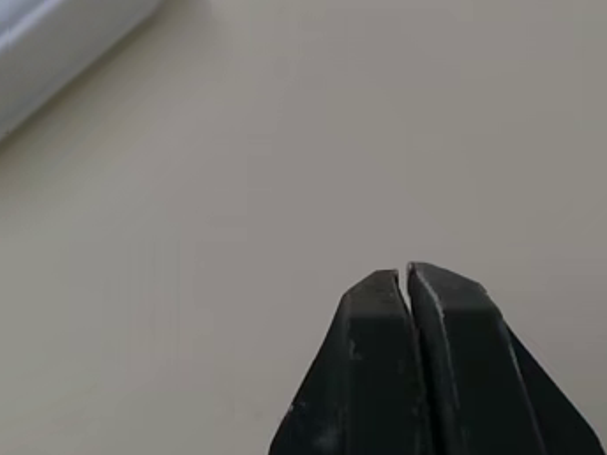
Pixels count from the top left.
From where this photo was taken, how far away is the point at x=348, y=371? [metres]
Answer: About 0.069 metres
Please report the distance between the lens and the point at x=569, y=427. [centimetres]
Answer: About 6.5 centimetres
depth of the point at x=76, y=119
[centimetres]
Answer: About 16.8 centimetres
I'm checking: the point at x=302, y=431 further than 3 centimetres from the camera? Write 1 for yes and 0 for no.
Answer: 1
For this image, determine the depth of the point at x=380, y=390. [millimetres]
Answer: About 67 millimetres
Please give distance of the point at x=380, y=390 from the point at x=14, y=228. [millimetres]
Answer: About 117 millimetres
